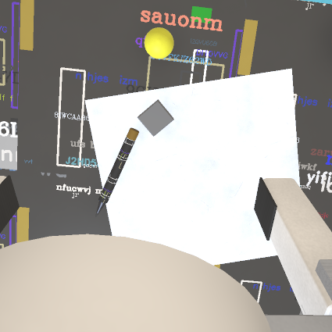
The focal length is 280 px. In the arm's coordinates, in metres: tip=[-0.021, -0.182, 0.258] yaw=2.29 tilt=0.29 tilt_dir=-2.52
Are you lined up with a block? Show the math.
Block: at (155, 118)
Spot straight below the gripper: (152, 124)
Error right in the image ~ 0.004 m
Error up in the image ~ 0.008 m
Image right, in the arm's axes = (cos(yaw), sin(yaw)) = (cos(2.29), sin(2.29)) = (-0.659, 0.752)
Image up, in the arm's axes = (-sin(yaw), cos(yaw)) = (-0.752, -0.659)
Move = error right * image right + error up * image up = 0.004 * (-0.659, 0.752) + 0.008 * (-0.752, -0.659) = (-0.009, -0.002) m
New position = tip + move = (-0.021, -0.182) + (-0.009, -0.002) = (-0.030, -0.184) m
Distance to move = sqrt((-0.009)**2 + (-0.002)**2) = 0.009 m
Lined up (within 0.02 m)? 0.009 < 0.02, so yes
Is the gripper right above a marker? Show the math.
Marker: at (117, 168)
Spot straight below the gripper: (152, 124)
Error right in the image ~ -0.052 m
Error up in the image ~ -0.069 m
Image right, in the arm's axes = (cos(yaw), sin(yaw)) = (cos(2.29), sin(2.29)) = (-0.659, 0.752)
Image up, in the arm's axes = (-sin(yaw), cos(yaw)) = (-0.752, -0.659)
Move = error right * image right + error up * image up = -0.052 * (-0.659, 0.752) + (-0.069) * (-0.752, -0.659) = (0.086, 0.006) m
New position = tip + move = (-0.021, -0.182) + (0.086, 0.006) = (0.065, -0.176) m
Distance to move = sqrt(0.086**2 + 0.006**2) = 0.086 m
Lined up (within 0.02 m)? 0.086 >= 0.02, so no
